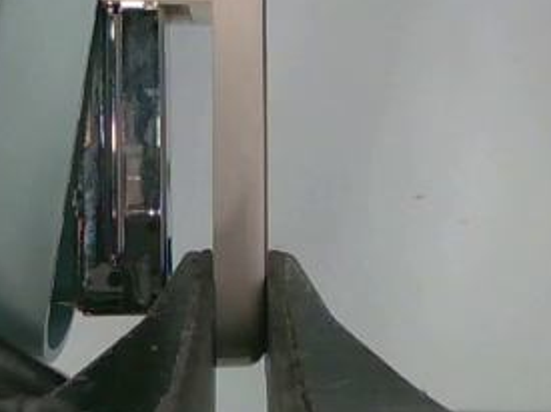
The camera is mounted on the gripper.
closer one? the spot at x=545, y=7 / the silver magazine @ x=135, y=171 The silver magazine @ x=135, y=171
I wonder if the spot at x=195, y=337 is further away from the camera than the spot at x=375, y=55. No
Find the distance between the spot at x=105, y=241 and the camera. ~13.1 centimeters
